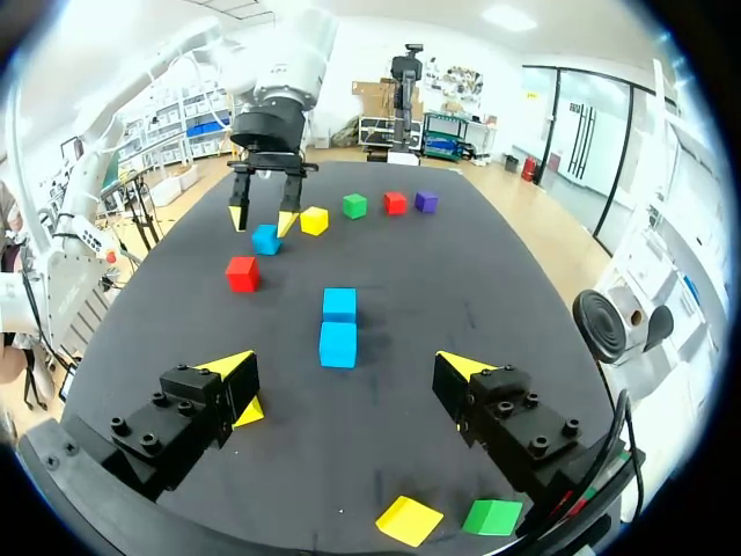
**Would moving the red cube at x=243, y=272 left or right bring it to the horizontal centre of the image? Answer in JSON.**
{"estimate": "right"}

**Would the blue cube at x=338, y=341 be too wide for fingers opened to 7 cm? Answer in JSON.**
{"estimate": false}

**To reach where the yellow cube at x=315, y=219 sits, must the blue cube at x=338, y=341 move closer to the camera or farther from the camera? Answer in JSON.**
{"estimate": "farther"}

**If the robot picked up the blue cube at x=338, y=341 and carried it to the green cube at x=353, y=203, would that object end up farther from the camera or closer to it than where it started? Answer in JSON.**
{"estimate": "farther"}

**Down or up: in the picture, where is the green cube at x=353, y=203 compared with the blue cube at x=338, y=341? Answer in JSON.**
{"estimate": "up"}

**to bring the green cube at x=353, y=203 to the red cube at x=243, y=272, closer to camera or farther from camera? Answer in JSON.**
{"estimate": "closer"}

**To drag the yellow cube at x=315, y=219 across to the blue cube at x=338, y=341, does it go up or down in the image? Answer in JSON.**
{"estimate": "down"}

